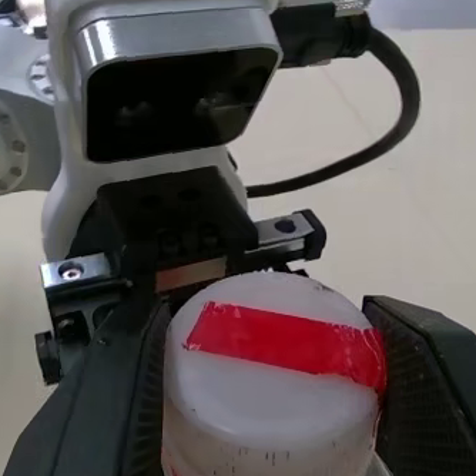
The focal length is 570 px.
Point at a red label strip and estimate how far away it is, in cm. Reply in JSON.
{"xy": [254, 335], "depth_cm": 8.8}
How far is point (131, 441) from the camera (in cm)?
6.4
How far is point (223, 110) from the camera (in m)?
0.129
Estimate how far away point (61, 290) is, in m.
0.137
